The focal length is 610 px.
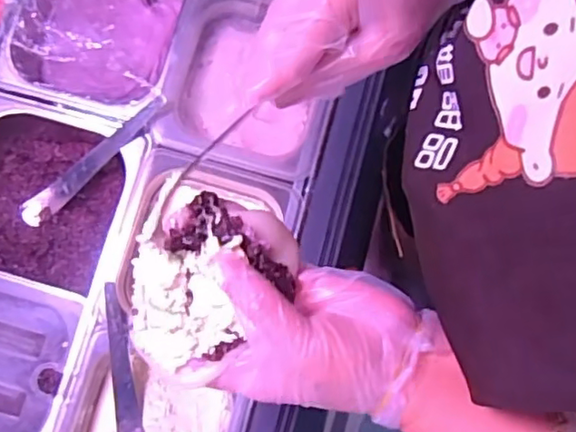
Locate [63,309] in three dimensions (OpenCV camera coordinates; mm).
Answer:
(-206, 86, 544)

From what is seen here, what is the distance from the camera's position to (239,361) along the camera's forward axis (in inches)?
13.64

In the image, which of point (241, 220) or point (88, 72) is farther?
point (88, 72)

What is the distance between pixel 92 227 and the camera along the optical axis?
1.995 feet

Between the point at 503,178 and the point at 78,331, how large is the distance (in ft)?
1.316

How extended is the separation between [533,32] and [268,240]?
0.164 m

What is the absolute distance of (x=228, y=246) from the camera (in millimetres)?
327

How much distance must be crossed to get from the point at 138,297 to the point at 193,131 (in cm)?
27.6

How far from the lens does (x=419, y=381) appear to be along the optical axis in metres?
0.326

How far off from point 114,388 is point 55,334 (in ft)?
0.241

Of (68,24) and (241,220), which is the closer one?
(241,220)

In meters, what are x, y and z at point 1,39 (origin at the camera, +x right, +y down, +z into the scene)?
(-0.284, -0.174, 0.580)

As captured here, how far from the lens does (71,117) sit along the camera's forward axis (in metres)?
0.576

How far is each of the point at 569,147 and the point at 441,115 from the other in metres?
0.086

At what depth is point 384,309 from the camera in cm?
33.7

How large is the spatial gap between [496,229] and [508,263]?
0.017 m

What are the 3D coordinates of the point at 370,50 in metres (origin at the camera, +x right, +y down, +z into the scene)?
(0.041, -0.086, 0.321)

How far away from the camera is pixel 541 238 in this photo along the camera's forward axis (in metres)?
0.255

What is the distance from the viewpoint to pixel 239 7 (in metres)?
0.608

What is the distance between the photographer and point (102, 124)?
57.5cm
